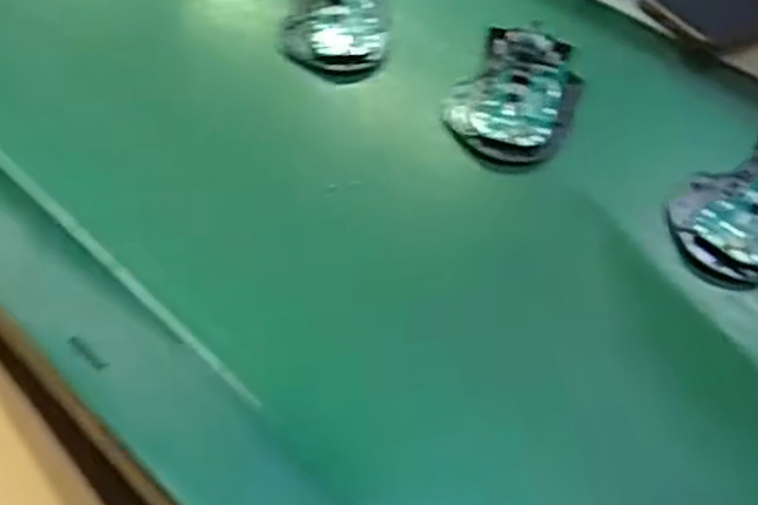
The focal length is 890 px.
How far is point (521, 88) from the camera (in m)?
0.539
